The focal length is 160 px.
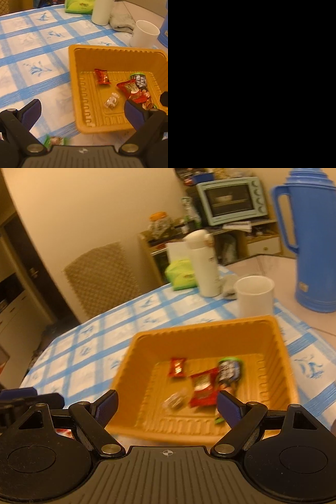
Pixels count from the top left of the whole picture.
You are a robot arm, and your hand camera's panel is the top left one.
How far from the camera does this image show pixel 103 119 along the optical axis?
33.7 centimetres

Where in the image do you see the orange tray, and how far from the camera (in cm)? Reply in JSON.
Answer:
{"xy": [87, 90], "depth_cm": 37.8}

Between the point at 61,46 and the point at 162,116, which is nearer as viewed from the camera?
the point at 162,116

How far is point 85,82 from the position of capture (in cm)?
39.3

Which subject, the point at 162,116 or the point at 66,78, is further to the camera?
the point at 66,78

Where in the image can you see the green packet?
(55,141)

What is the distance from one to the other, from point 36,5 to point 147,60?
92.0 centimetres

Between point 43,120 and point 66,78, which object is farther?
point 66,78

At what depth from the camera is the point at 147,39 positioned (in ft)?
1.473

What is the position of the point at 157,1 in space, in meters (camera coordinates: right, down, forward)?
(0.603, -0.651, 1.091)

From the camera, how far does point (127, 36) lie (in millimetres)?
554

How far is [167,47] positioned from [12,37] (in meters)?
0.561

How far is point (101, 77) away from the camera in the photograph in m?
0.388

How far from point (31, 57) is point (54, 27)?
16.7 centimetres

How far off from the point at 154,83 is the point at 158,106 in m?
0.078

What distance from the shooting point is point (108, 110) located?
35.3 centimetres

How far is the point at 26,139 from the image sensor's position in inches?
2.73

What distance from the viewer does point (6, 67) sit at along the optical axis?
0.381 m

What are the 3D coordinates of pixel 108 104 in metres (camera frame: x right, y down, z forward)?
(0.054, 0.045, 0.350)
